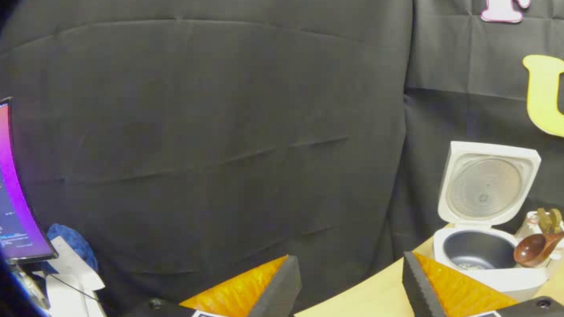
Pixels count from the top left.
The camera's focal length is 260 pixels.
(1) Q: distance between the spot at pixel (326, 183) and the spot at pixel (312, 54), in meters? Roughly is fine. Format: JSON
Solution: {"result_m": 0.52}
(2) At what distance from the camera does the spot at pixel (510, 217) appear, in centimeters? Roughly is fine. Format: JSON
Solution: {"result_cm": 48}
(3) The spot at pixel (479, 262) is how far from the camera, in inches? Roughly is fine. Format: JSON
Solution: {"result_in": 20}
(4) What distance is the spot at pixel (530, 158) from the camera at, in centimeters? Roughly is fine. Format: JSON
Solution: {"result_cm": 39}
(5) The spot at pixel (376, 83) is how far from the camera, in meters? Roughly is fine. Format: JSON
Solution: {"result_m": 0.93}
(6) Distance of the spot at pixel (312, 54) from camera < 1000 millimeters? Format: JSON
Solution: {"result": true}
